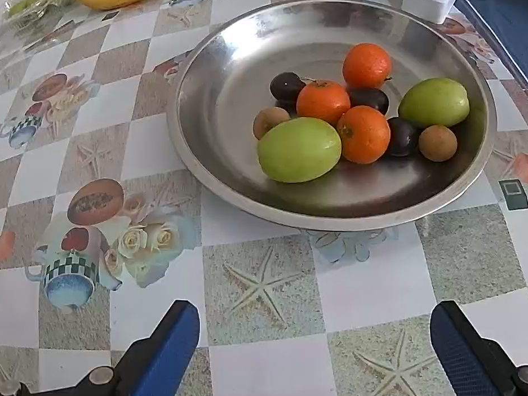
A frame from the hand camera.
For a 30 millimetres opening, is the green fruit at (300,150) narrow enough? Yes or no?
No.

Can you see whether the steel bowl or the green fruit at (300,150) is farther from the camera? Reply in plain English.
Out of the steel bowl and the green fruit at (300,150), the one further from the camera is the steel bowl.

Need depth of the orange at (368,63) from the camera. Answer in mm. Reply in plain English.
Looking through the camera, the orange at (368,63) is about 233 millimetres away.

